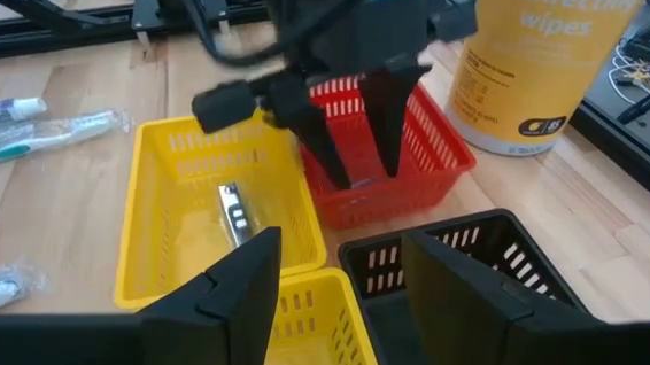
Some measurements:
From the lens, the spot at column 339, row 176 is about ten inches away.
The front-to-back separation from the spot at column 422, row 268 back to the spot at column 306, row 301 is four inches.
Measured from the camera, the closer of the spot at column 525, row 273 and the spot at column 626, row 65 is the spot at column 525, row 273.
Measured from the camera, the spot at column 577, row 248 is eleven inches away.
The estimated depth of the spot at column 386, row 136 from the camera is ten inches.
